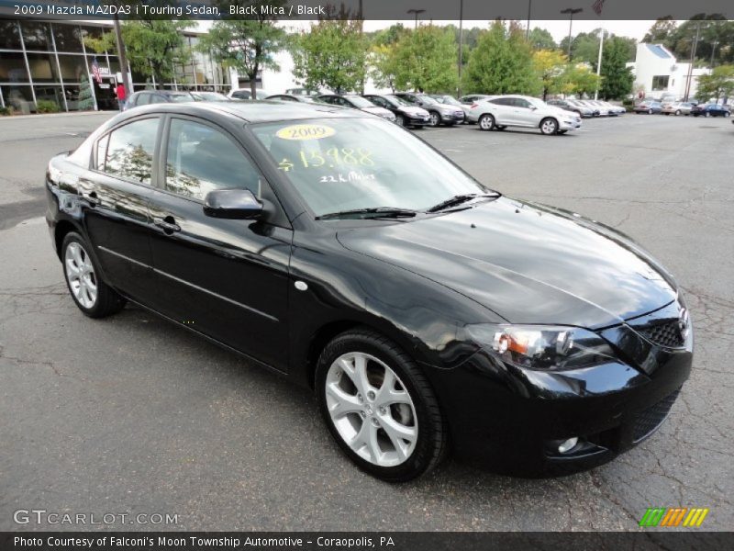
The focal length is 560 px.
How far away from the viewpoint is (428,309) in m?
2.28

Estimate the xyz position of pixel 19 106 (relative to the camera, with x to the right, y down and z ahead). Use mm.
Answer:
(-21903, -10619, 35406)

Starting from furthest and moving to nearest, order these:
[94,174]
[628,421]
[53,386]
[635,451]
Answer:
[94,174], [53,386], [635,451], [628,421]

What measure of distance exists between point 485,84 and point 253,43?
20.1 m

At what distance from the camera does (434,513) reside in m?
2.37

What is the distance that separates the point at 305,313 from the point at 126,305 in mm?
2533

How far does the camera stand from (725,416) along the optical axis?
304 cm

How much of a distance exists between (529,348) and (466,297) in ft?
1.04

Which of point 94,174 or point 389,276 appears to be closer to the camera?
point 389,276

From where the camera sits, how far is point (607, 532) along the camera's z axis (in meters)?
2.27

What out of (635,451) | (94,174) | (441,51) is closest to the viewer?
(635,451)

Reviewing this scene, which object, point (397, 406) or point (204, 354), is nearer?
point (397, 406)

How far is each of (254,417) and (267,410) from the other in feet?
0.29

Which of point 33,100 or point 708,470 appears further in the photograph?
point 33,100

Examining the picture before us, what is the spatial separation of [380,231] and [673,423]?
1877mm

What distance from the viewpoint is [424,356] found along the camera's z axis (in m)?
2.26

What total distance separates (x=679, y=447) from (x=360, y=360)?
168 cm

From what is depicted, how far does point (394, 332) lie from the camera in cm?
233

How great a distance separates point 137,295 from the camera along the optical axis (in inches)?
152

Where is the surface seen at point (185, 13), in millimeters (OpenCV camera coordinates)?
(-8856, -12803, 27438)

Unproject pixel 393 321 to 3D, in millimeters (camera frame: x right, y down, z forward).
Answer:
(109, 193, 2334)

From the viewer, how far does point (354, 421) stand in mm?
2719

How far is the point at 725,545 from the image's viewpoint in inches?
86.4
